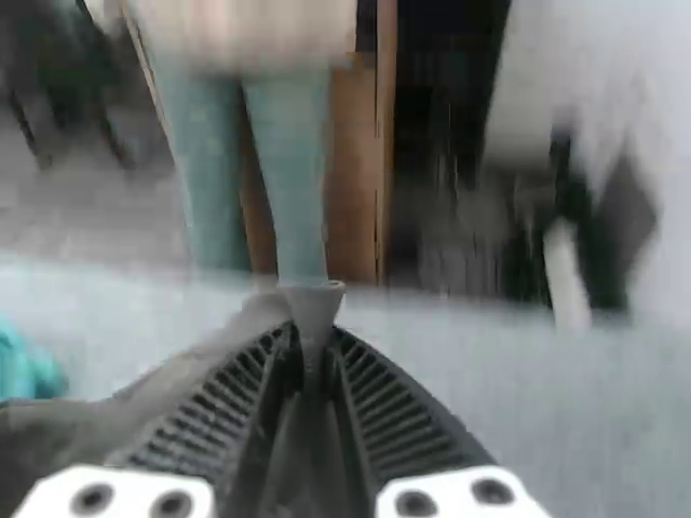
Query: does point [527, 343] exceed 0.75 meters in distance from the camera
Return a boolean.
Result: false
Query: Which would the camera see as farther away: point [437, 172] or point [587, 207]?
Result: Point [437, 172] lies farther out.
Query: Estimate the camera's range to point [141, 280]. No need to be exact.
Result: 0.5 meters, roughly.
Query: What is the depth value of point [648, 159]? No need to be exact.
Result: Around 1.1 meters.
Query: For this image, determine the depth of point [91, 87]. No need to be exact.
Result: Point [91, 87] sits about 1.8 meters away.
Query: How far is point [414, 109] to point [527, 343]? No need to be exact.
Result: Around 1.3 meters, point to point.
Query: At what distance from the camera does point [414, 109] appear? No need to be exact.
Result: I'd estimate 1.6 meters.
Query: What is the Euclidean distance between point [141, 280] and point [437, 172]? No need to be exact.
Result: It comes to 1.4 meters.
